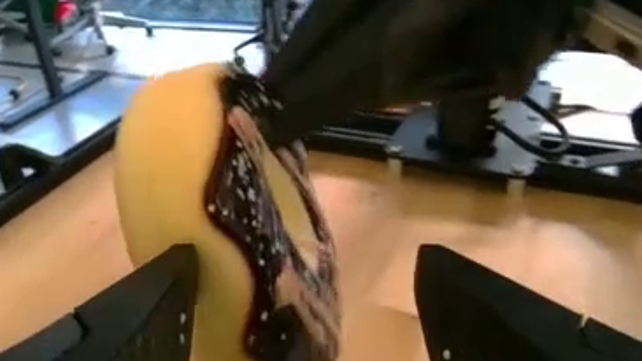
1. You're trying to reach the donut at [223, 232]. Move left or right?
left
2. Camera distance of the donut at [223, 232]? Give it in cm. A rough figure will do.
12 cm
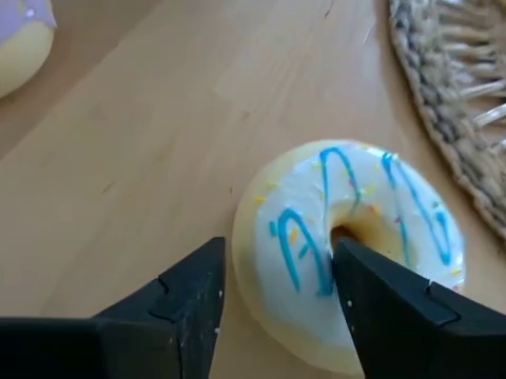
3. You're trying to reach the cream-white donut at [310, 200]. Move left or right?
right
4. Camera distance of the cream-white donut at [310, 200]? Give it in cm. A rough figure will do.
11 cm
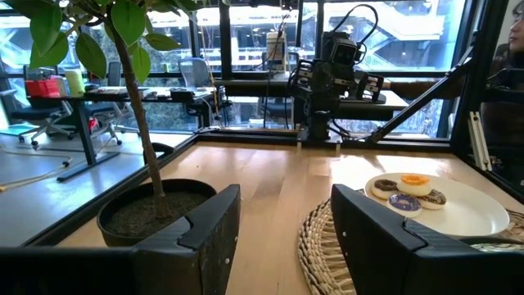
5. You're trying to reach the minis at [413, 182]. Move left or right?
right
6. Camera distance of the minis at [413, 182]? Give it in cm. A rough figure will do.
43 cm
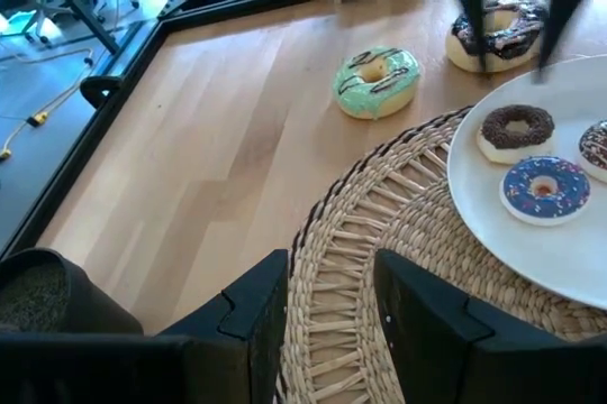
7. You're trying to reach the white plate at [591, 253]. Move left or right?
right
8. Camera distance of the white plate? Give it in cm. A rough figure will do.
22 cm
